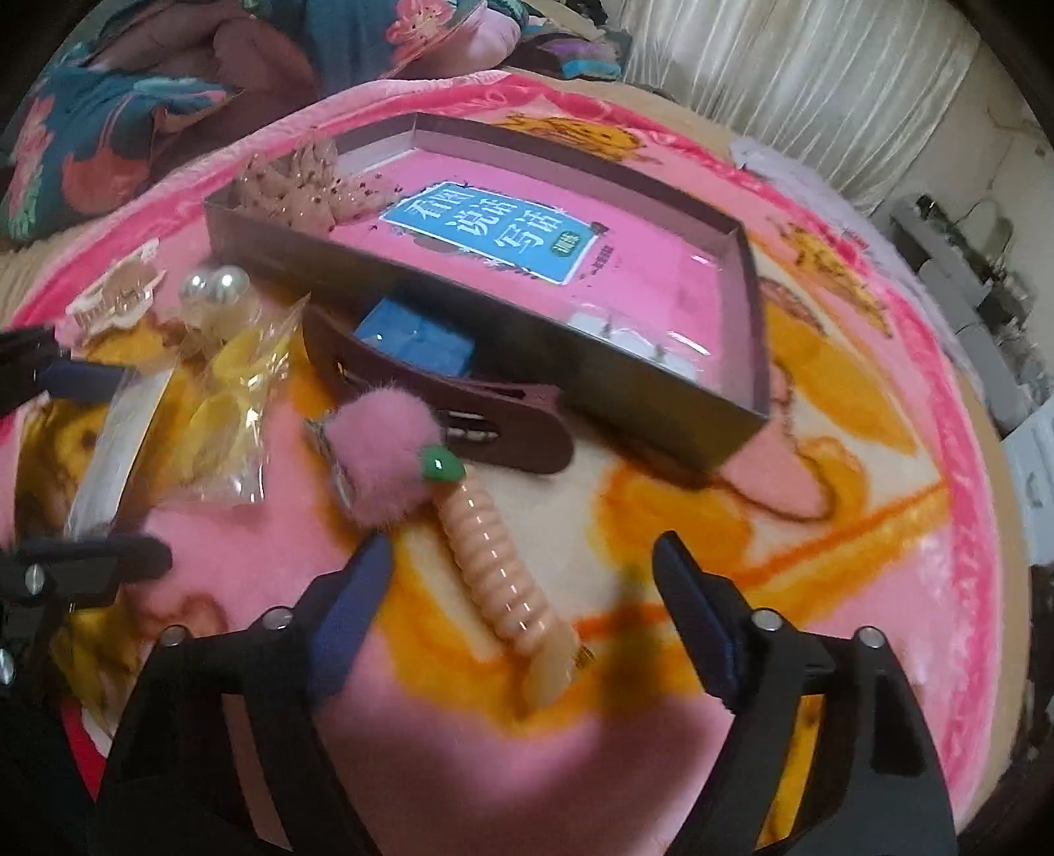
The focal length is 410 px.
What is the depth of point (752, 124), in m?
1.607
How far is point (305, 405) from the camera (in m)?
0.134
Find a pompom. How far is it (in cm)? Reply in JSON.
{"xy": [379, 435], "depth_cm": 10.0}
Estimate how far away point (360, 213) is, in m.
0.203
